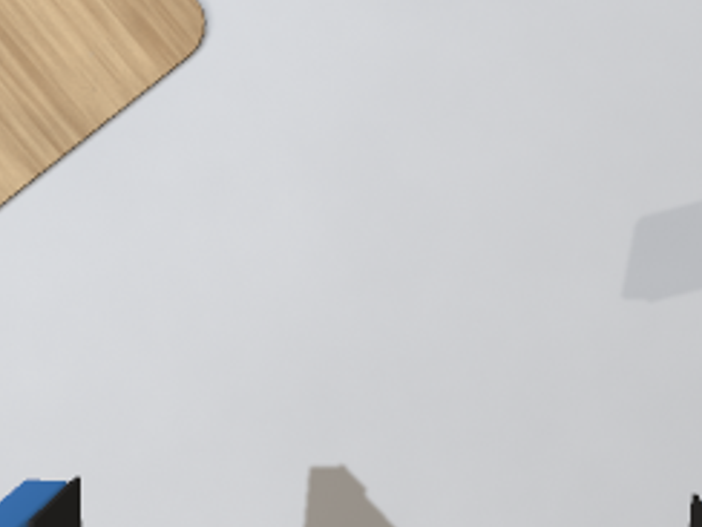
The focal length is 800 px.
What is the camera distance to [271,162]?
0.689ft

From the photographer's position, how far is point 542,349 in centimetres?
20.8

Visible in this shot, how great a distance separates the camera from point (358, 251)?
0.689 ft

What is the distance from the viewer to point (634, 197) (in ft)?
0.664
